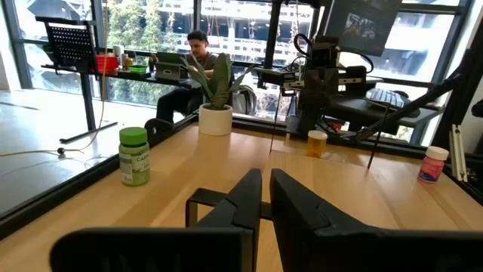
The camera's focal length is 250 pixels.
Report the depth value at the green-capped medicine bottle at (133, 135). I need it in inches. Tell me briefly. -> Close to 16.0 inches.
Can the hand, opened 3.1 inches, get around the green-capped medicine bottle at (133, 135)? -> Yep
how long is the thing, the green-capped medicine bottle at (133, 135)
I need it in inches. Tell me briefly. -> About 4.0 inches, I think.
